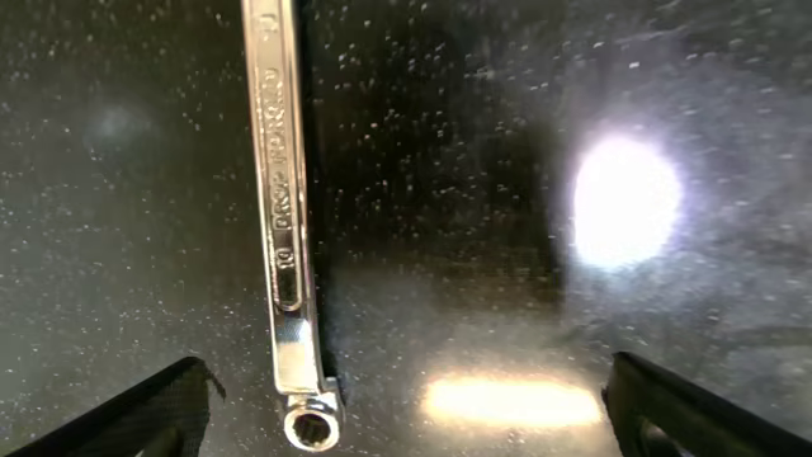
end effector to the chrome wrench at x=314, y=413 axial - 17 millimeters
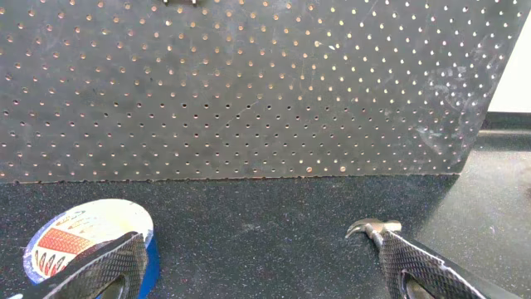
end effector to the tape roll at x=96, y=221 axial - 118 millimeters
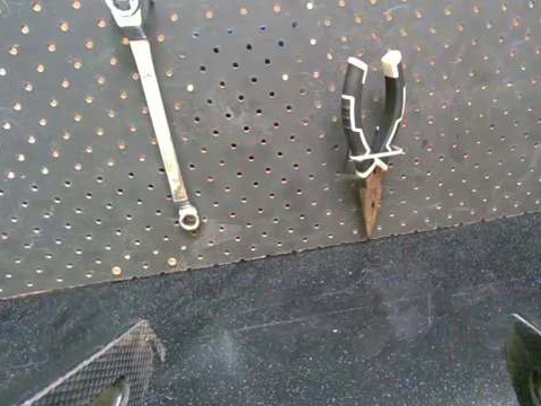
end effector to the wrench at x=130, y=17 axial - 201 millimeters
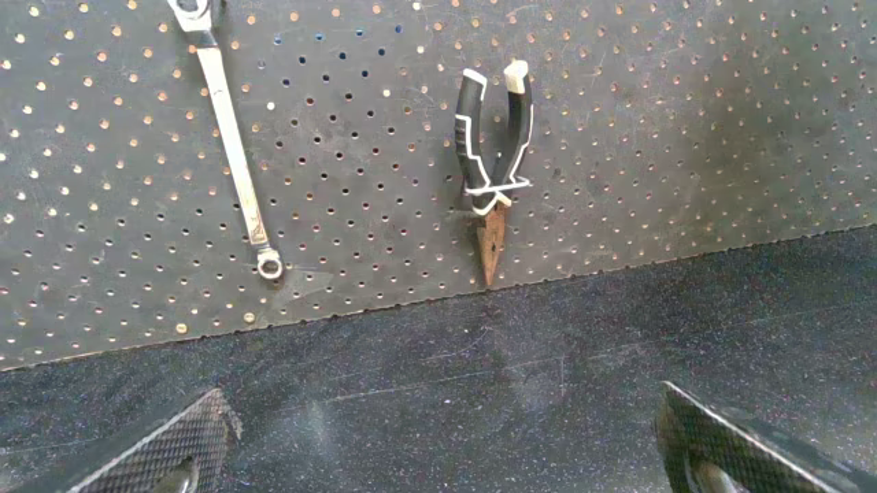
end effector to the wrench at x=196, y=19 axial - 201 millimeters
